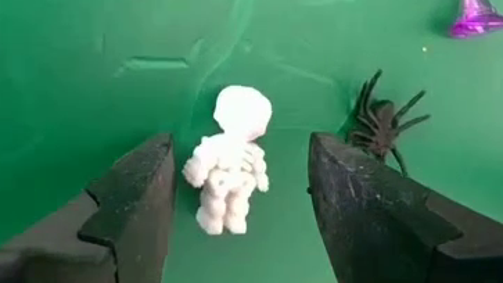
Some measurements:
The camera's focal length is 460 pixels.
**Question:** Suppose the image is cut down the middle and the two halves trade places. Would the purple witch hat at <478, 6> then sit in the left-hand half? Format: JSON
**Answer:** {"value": "yes"}

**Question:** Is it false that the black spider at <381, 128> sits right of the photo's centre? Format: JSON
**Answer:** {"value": "no"}

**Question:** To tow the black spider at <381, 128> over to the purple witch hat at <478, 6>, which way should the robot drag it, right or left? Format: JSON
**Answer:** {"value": "right"}

